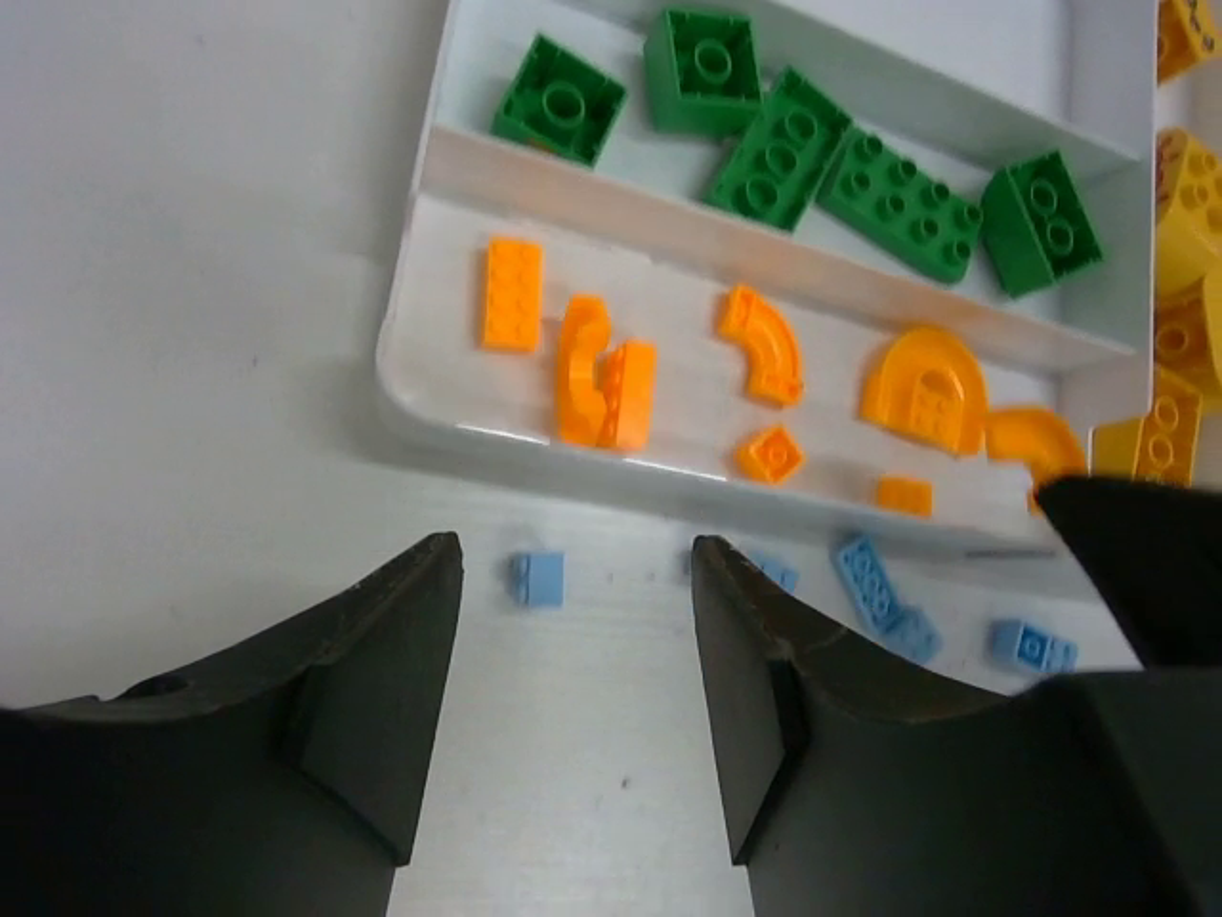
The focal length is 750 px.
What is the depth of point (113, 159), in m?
0.20
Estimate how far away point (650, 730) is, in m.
0.23
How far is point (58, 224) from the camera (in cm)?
19.2
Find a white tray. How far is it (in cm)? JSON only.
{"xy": [1045, 75], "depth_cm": 32.2}
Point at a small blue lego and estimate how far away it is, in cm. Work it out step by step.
Position in the image: (537, 568)
Edges: (538, 553), (538, 606)
Apparent size = 606 − 553 = 53 px
Physical size ≈ 1.5 cm
Distance = focal length × physical size ÷ apparent size = 750 × 1.5 ÷ 53 = 21.2 cm
